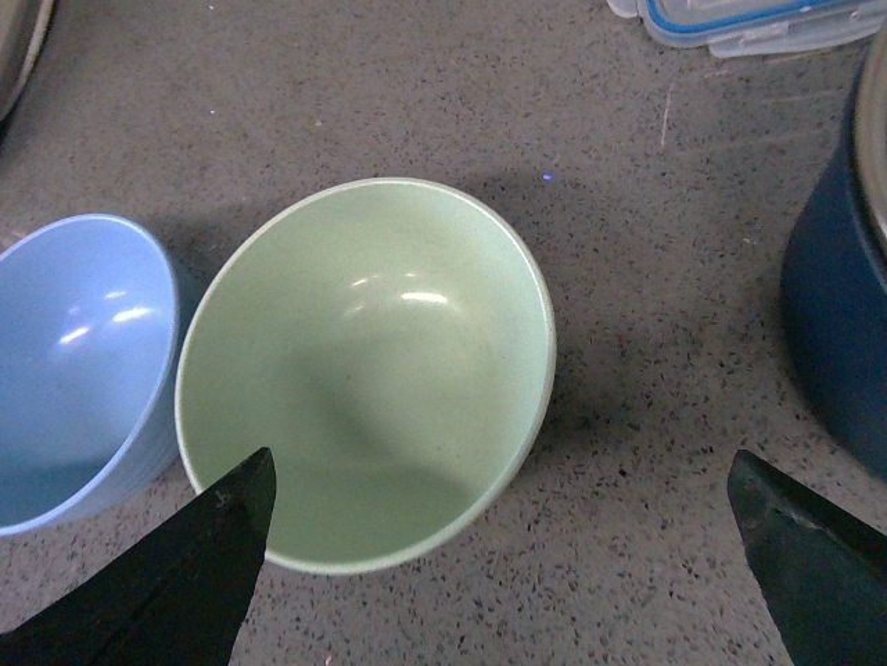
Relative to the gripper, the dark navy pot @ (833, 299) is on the right.
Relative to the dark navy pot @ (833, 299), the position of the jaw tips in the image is lower.
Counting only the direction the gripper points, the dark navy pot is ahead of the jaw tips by 0.058 meters.
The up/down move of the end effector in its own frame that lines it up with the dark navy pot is 0.005 meters up.
